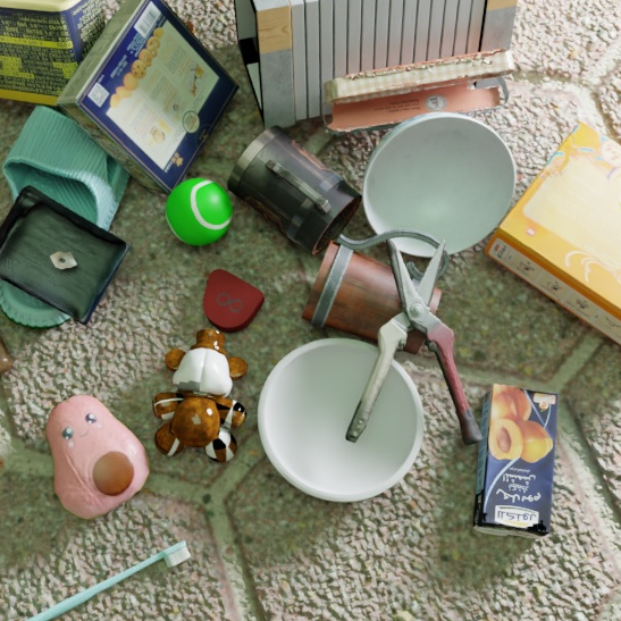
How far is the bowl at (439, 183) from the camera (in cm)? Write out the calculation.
Edge pixels: (362, 182), (516, 181)
True span ≈ 14.8 cm
Apparent span = √((516 - 362)² + (182 - 181)²) = 154 px
Focal length ≈ 1040 px
Distance from the camera = focal length · true span / apparent span = 1040 · 14.8 / 154 = 99.9 cm
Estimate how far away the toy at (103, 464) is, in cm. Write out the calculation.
Edge pixels: (89, 395), (89, 518)
True span ≈ 11.2 cm
Apparent span = 518 - 395 = 123 px
Distance from the camera = focal length · true span / apparent span = 1040 · 11.2 / 123 = 94.7 cm
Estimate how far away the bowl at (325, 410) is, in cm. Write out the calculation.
Edge pixels: (257, 419), (424, 419)
True span ≈ 15.2 cm
Apparent span = 424 - 257 = 167 px
Distance from the camera = focal length · true span / apparent span = 1040 · 15.2 / 167 = 94.7 cm
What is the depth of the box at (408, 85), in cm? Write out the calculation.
Edge pixels: (324, 101), (514, 69)
True span ≈ 18.3 cm
Apparent span = √((514 - 324)² + (101 - 69)²) = 193 px
Distance from the camera = focal length · true span / apparent span = 1040 · 18.3 / 193 = 98.6 cm
